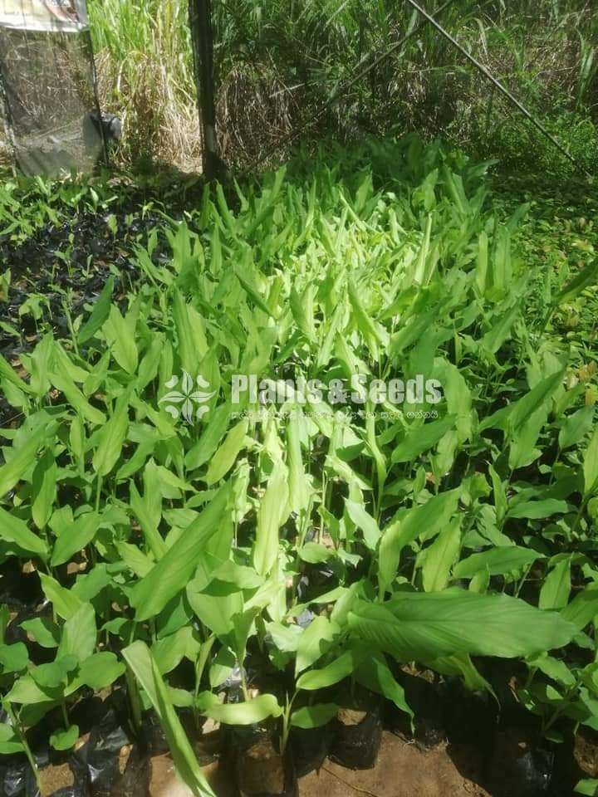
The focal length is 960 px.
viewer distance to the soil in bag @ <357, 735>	1.50 m
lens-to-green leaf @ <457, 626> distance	1.24 m
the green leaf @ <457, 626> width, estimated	0.08 m
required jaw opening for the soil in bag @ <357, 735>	0.08 m
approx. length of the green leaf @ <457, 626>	0.30 m
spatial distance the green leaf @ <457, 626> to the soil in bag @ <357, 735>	0.37 m
